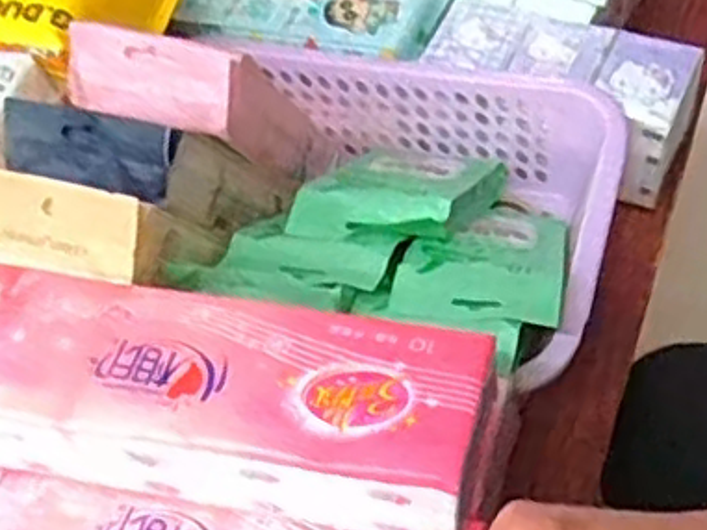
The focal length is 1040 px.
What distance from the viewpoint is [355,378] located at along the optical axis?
41.0cm

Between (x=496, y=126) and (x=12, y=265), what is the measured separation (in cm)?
30.1

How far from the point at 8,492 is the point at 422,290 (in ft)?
0.69

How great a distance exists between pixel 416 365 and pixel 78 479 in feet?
0.52

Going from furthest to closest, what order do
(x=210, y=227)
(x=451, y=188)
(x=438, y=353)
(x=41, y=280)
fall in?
(x=451, y=188), (x=210, y=227), (x=41, y=280), (x=438, y=353)

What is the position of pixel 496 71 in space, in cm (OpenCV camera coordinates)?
(8.6, -11.5, 63.1)

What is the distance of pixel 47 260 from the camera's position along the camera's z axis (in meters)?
0.48

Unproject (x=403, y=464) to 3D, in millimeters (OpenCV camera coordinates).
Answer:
(19, 75, 384)

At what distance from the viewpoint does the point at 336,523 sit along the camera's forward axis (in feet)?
1.40

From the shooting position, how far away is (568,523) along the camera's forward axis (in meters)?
0.28

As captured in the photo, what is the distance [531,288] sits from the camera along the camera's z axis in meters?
0.50

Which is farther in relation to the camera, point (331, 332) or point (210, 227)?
point (210, 227)

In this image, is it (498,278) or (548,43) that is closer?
(498,278)

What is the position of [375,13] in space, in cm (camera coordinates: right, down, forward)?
(1.5, -15.7, 67.6)

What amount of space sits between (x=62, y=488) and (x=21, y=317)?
76mm

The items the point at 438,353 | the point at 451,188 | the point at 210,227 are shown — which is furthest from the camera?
the point at 451,188

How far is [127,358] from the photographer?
1.421 feet

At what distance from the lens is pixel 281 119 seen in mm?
598

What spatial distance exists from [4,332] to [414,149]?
30.7 centimetres

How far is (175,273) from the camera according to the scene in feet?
1.61

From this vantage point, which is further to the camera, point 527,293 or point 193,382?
point 527,293

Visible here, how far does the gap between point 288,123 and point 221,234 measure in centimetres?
9.0

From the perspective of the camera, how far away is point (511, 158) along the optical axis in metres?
0.65
